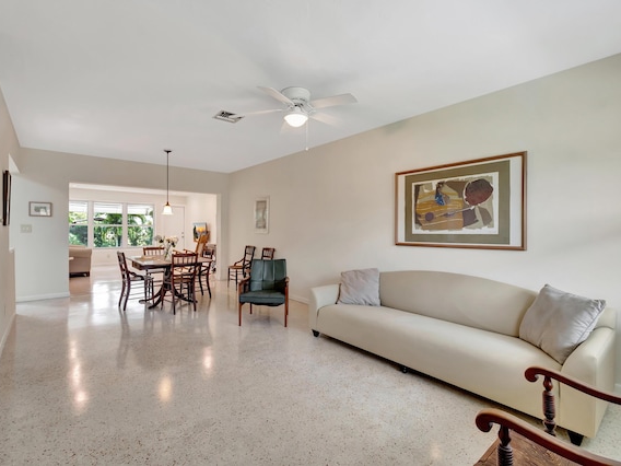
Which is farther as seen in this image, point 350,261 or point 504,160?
point 350,261

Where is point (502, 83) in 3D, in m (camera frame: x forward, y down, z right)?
(3.06, -1.42, 1.82)

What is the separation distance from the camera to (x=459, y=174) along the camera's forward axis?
3476 mm

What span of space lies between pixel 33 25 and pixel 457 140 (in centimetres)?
381

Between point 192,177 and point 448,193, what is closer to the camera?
point 448,193

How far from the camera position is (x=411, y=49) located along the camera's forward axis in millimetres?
2481

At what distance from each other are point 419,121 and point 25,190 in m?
6.51

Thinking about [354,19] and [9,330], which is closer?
[354,19]

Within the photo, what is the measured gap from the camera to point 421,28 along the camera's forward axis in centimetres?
224

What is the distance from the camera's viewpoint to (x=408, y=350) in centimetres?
292

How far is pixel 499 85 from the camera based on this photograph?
3.11 metres

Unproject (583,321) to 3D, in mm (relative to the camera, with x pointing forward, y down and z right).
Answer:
(2293, 625, 1935)

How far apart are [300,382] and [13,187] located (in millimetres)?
6048

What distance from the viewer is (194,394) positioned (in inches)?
99.9

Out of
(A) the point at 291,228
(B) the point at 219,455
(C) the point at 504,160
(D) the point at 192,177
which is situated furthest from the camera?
(D) the point at 192,177

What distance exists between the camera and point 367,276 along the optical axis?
13.1 ft

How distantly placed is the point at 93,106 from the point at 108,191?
25.2 feet

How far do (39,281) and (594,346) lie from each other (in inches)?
296

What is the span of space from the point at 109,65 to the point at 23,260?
468 cm

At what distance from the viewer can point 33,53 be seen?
101 inches

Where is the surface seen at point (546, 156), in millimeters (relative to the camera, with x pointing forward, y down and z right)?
(2919, -686, 2129)

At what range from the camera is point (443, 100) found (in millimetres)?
3431

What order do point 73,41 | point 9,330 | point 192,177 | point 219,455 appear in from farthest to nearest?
point 192,177, point 9,330, point 73,41, point 219,455
